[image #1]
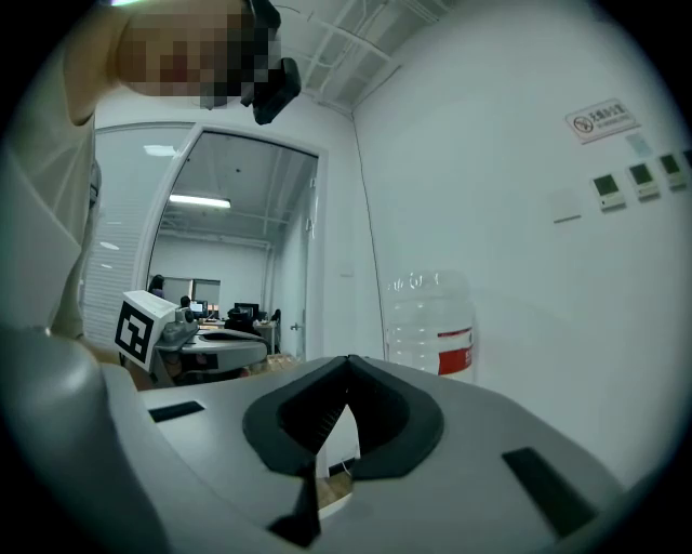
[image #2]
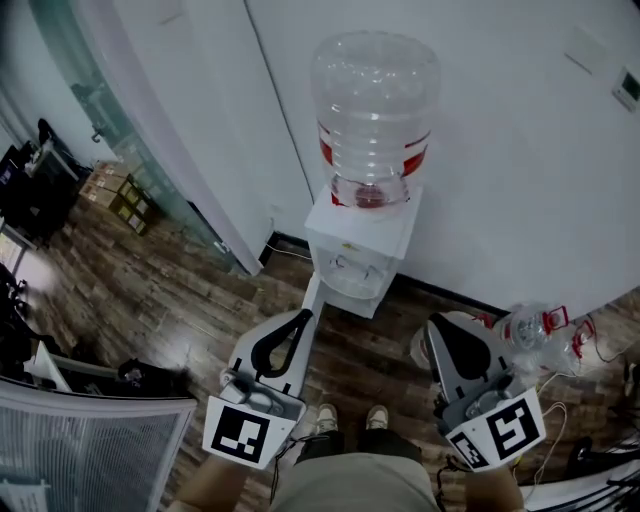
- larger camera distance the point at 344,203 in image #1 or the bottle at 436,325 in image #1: The point at 344,203 in image #1
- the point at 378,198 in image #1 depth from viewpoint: 0.90 metres
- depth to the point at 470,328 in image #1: 0.35 metres
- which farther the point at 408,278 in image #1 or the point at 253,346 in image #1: The point at 408,278 in image #1
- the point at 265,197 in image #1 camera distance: 3.36 metres
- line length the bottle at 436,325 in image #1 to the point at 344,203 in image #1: 1.03 metres
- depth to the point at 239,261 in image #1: 3.99 metres
